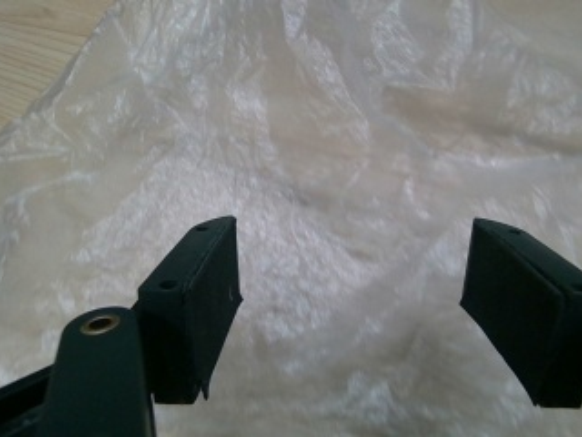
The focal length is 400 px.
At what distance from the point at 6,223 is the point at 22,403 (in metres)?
0.105

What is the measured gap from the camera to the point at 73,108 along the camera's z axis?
0.173 meters

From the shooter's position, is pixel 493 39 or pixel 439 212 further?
pixel 493 39

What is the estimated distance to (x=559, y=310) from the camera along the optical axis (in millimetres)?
61

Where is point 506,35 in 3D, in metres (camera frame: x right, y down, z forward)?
(0.108, -0.091, 0.189)

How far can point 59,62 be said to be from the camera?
7.51 inches

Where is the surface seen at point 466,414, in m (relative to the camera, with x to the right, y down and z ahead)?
(0.048, 0.053, 0.104)

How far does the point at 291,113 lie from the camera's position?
166 mm

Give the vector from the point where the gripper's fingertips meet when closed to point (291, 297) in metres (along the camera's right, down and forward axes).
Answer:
(-0.016, 0.018, 0.013)

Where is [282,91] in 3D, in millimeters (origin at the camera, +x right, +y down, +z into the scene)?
(-3, -55, 174)

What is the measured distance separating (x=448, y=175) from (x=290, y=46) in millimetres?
100

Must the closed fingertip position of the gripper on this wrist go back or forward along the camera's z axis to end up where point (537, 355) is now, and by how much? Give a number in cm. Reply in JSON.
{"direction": "back", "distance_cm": 4.6}

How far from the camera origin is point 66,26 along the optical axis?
0.205m

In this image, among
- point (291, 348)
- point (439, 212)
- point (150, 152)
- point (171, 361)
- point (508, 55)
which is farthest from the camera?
point (508, 55)

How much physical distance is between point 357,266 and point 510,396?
0.057 m

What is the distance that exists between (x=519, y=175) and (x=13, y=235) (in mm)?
183

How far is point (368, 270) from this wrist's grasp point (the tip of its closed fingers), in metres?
0.021

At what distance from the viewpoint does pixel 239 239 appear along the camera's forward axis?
0.447 feet

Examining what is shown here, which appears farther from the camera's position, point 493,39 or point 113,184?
point 493,39

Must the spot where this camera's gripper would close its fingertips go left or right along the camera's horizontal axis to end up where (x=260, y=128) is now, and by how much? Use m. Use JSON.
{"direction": "left", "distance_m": 0.028}

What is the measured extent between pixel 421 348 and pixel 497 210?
59 millimetres

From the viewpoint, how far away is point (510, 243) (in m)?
0.077

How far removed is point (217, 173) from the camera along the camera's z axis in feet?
0.495

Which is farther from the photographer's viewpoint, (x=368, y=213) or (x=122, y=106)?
(x=122, y=106)

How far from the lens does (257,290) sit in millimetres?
126

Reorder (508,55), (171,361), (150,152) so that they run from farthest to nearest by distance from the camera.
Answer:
(508,55) > (150,152) > (171,361)

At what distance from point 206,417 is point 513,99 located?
0.559 ft
